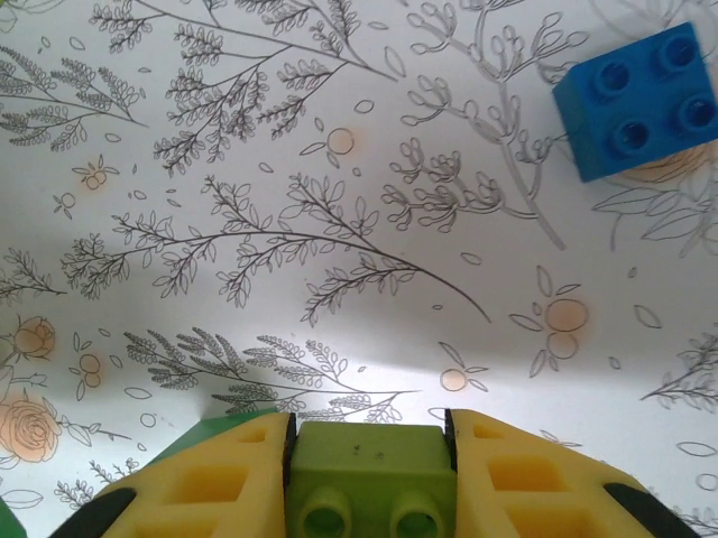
Seen from the camera, the surface at <200, 261> lies at a depth of 6 inches.
In this photo, of the single lime-green brick @ <371, 476> and the spare blue brick @ <634, 101>, the more distant one is the spare blue brick.
The 3D distance between the single lime-green brick @ <371, 476> and the surface at <539, 289> comes to 4 inches.
From the spare blue brick @ <634, 101> to the surface at <209, 397> it is 7 inches.
